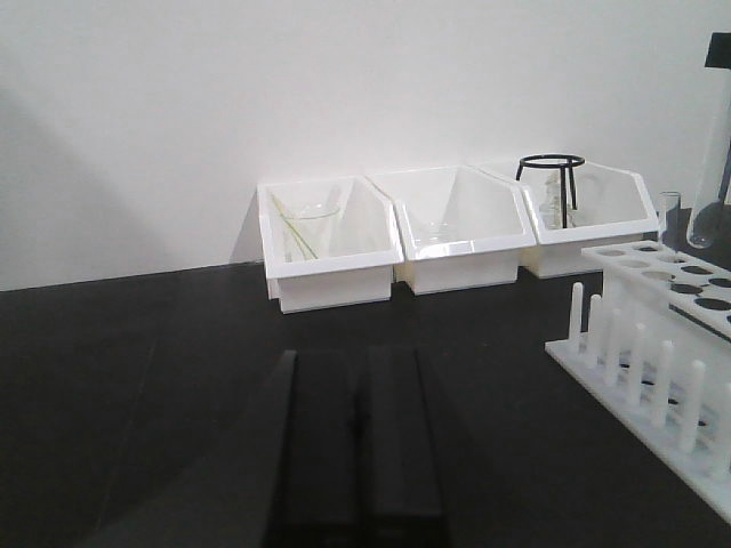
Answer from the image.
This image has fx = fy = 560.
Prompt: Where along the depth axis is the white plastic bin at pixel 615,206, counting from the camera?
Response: 73.8cm

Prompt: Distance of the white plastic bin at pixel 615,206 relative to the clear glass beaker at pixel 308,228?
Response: 39.8cm

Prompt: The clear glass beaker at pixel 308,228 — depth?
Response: 70.6cm

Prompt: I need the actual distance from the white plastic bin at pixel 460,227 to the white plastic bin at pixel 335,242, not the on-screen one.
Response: 19.7cm

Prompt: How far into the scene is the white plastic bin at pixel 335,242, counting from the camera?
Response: 76.4cm

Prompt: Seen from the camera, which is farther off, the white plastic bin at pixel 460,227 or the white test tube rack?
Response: the white plastic bin

